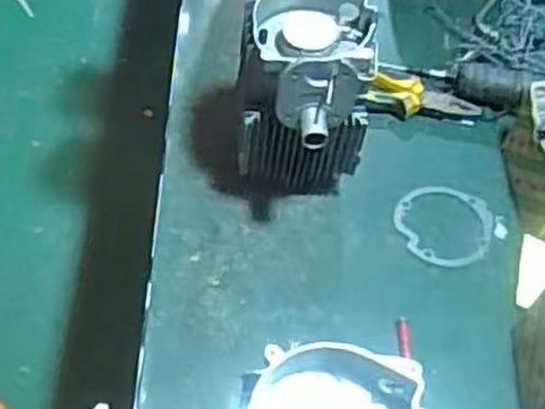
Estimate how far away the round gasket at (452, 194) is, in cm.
86.8
